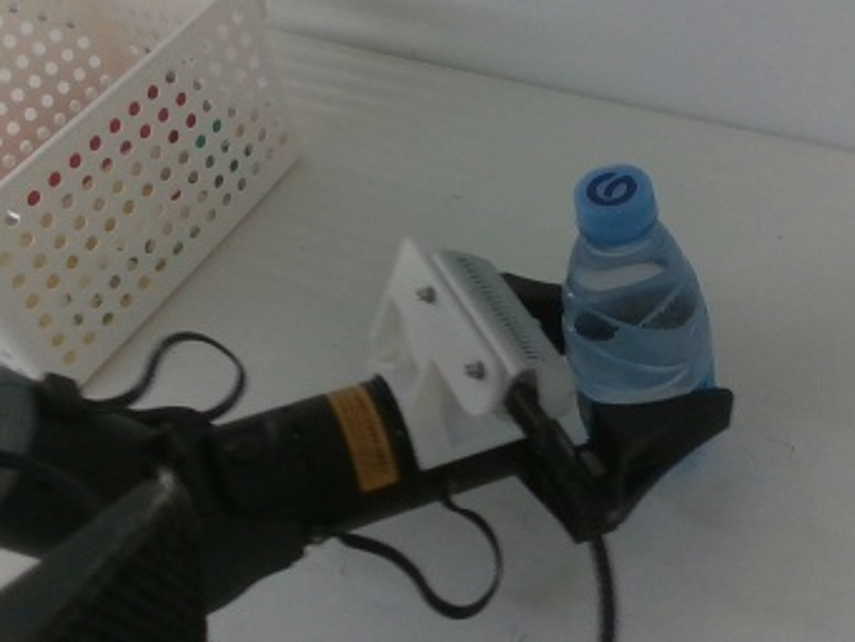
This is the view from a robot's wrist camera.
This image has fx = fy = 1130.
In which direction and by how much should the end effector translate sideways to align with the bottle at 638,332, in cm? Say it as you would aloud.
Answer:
six centimetres right
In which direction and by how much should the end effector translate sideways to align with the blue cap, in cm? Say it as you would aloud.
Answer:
four centimetres right
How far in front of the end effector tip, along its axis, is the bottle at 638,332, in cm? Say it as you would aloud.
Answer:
thirty-three centimetres
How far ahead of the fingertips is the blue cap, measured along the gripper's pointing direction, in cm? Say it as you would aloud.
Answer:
thirty-two centimetres
